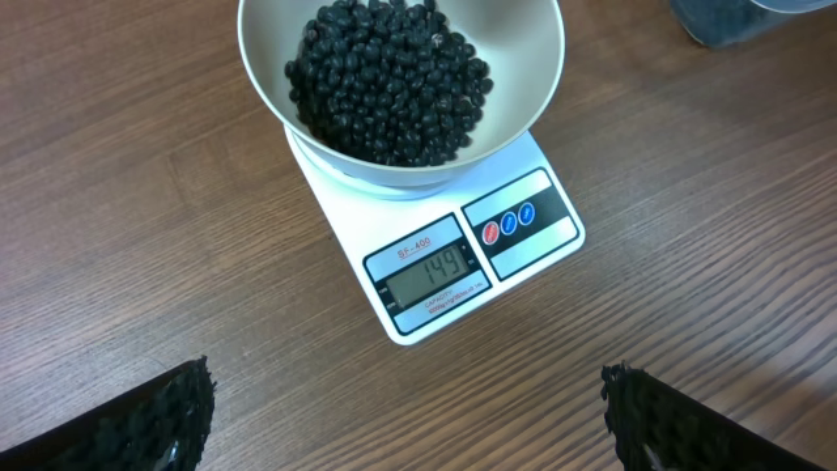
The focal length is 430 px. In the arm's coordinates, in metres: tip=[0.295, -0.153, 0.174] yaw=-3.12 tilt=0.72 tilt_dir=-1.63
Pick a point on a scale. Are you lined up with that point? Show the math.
Scale: pixel (446, 242)
Where the gripper would land if lowered straight down: (397, 362)
Offset right in the image: about 0.030 m
Offset up in the image: about 0.075 m
Image right, in the arm's axes = (cos(yaw), sin(yaw)) = (cos(-3.12), sin(-3.12)) = (-1.000, -0.022)
Image up, in the arm's axes = (-sin(yaw), cos(yaw)) = (0.022, -1.000)
Move = offset right * image right + offset up * image up = 0.030 * (-1.000, -0.022) + 0.075 * (0.022, -1.000) = (-0.028, -0.076) m
New position = tip + move = (0.295, -0.153) + (-0.028, -0.076) = (0.267, -0.229) m
Length of the move = sqrt((-0.028)^2 + (-0.076)^2) = 0.081 m
Lined up (within 0.02 m)? 0.081 >= 0.02, so no
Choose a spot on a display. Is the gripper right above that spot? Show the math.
Display: pixel (442, 267)
Where the gripper would land if lowered straight down: (397, 362)
Offset right in the image: about 0.027 m
Offset up in the image: about 0.059 m
Image right, in the arm's axes = (cos(yaw), sin(yaw)) = (cos(-3.12), sin(-3.12)) = (-1.000, -0.022)
Image up, in the arm's axes = (-sin(yaw), cos(yaw)) = (0.022, -1.000)
Move = offset right * image right + offset up * image up = 0.027 * (-1.000, -0.022) + 0.059 * (0.022, -1.000) = (-0.026, -0.060) m
New position = tip + move = (0.295, -0.153) + (-0.026, -0.060) = (0.269, -0.213) m
Length of the move = sqrt((-0.026)^2 + (-0.060)^2) = 0.065 m
Lined up (within 0.02 m)? 0.065 >= 0.02, so no
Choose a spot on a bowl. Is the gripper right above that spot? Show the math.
Bowl: pixel (513, 28)
Where the gripper would land if lowered straight down: (397, 362)
Offset right in the image: about 0.066 m
Offset up in the image: about 0.201 m
Image right, in the arm's axes = (cos(yaw), sin(yaw)) = (cos(-3.12), sin(-3.12)) = (-1.000, -0.022)
Image up, in the arm's axes = (-sin(yaw), cos(yaw)) = (0.022, -1.000)
Move = offset right * image right + offset up * image up = 0.066 * (-1.000, -0.022) + 0.201 * (0.022, -1.000) = (-0.062, -0.202) m
New position = tip + move = (0.295, -0.153) + (-0.062, -0.202) = (0.233, -0.355) m
Length of the move = sqrt((-0.062)^2 + (-0.202)^2) = 0.211 m
Lined up (within 0.02 m)? 0.211 >= 0.02, so no
